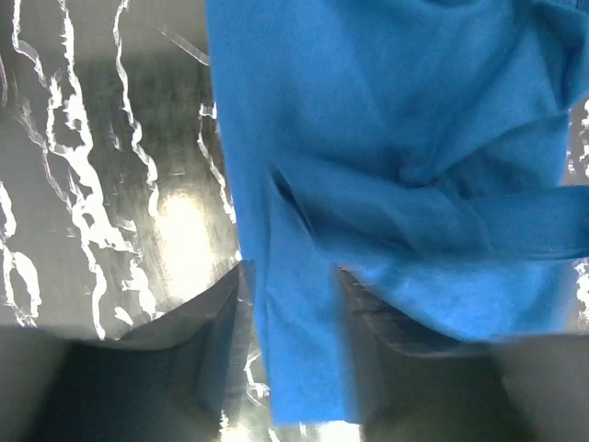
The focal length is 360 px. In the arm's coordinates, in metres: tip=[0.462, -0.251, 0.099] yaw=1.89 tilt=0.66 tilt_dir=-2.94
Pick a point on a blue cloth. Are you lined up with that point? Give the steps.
Blue cloth: pixel (393, 131)
Going straight down, the gripper lands at: (281, 230)
Error right in the image ≈ 0.063 m
Error up in the image ≈ 0.060 m
Image right, in the arm's axes = (cos(yaw), sin(yaw)) = (cos(1.89), sin(1.89)) = (-0.314, 0.949)
Image up, in the arm's axes = (-sin(yaw), cos(yaw)) = (-0.949, -0.314)
Move = error right * image right + error up * image up = 0.063 * (-0.314, 0.949) + 0.060 * (-0.949, -0.314) = (-0.077, 0.041) m
Goal = tip + move = (0.462, -0.251) + (-0.077, 0.041) = (0.385, -0.210) m
Length of the move = sqrt((-0.077)^2 + 0.041^2) = 0.087 m
Lined up (within 0.02 m)? 0.087 >= 0.02, so no
